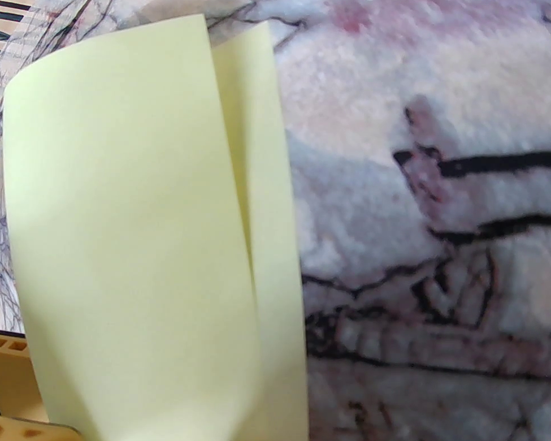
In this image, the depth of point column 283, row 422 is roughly 8.1 centimetres.
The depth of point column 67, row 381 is 8.6 centimetres.
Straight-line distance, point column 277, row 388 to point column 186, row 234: 4.2 centimetres.
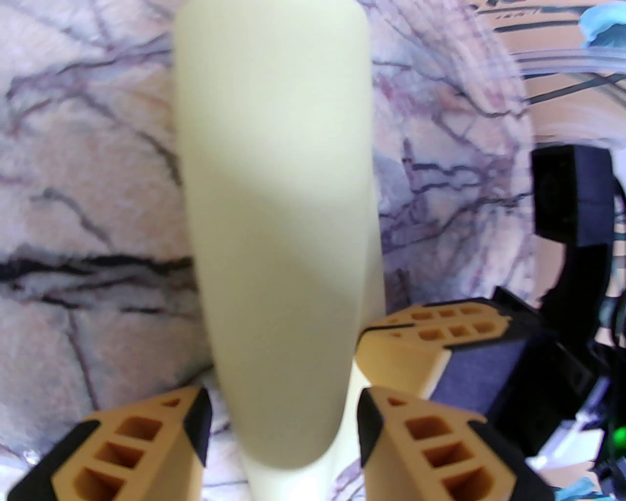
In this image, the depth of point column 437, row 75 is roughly 16.7 centimetres.
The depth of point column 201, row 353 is 9.2 centimetres.
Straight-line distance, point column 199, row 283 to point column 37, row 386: 5.9 centimetres.
